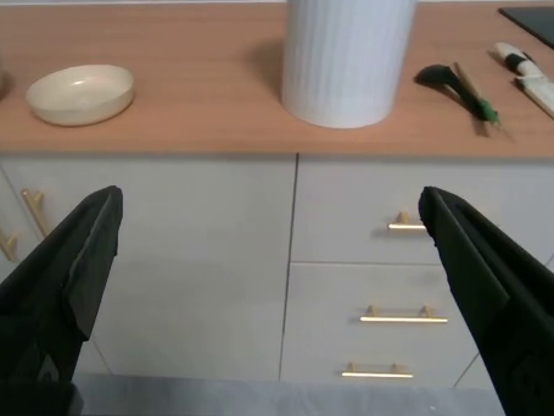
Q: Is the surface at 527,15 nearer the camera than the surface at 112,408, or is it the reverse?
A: surface at 527,15
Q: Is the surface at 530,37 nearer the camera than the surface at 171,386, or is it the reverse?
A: surface at 530,37
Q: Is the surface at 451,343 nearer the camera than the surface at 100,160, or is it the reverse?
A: surface at 100,160
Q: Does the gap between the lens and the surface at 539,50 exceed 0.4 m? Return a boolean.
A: True
